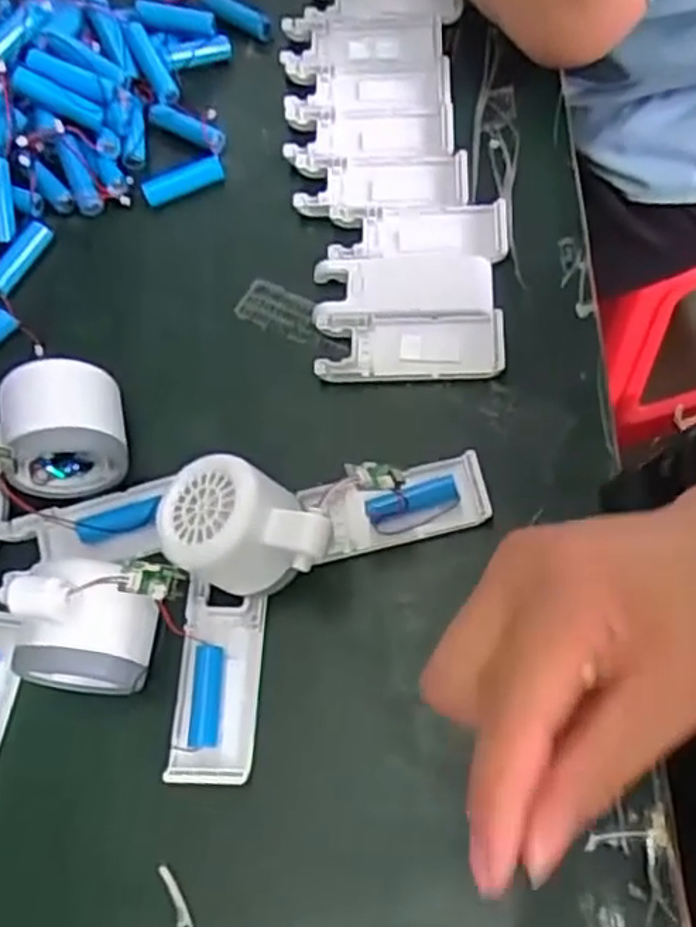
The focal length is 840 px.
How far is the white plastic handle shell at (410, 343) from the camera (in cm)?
47.0
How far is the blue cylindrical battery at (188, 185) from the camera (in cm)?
51.2
